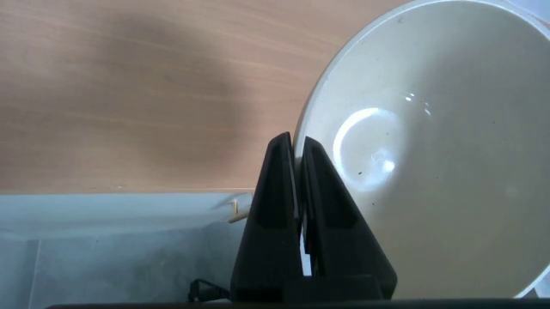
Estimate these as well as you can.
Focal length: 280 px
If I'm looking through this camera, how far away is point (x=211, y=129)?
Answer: 27.2 cm
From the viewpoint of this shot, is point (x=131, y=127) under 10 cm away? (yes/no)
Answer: No
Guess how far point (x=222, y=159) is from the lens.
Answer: 26.8 cm
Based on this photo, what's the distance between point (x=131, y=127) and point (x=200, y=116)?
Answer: 6.2 cm
